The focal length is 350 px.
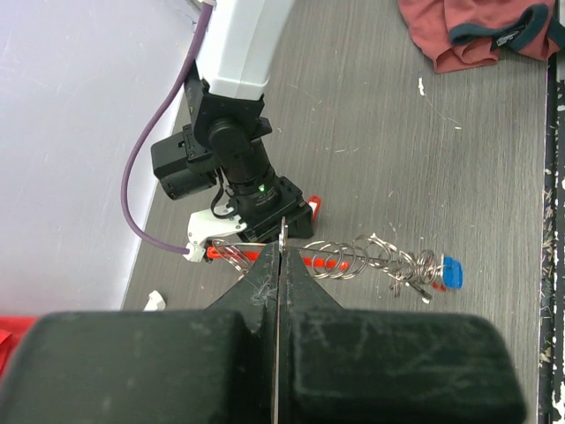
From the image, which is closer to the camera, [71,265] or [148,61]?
[71,265]

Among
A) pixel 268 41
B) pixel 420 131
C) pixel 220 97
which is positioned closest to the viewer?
pixel 268 41

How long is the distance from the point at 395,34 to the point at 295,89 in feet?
0.627

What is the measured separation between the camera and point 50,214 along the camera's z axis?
622mm

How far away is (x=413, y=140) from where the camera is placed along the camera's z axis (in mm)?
492

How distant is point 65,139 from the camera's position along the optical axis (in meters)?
0.638

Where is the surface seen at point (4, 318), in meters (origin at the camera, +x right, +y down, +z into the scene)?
(-0.406, 0.153, 0.499)

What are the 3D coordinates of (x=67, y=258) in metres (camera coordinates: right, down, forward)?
(-0.407, 0.085, 0.648)

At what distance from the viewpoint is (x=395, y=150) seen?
1.647 feet

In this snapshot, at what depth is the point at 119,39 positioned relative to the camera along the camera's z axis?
0.714 m

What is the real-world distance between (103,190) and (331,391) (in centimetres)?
76.8

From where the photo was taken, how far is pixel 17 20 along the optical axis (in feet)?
1.864

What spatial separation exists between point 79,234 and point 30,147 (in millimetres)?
177

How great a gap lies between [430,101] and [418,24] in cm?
12.7

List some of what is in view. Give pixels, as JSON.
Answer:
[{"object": "blue tag", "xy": [450, 273]}, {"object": "keyring", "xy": [353, 259]}]

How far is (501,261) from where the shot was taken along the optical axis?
1.295ft

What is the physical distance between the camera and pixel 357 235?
1.623 ft

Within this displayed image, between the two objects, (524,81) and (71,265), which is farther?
(71,265)
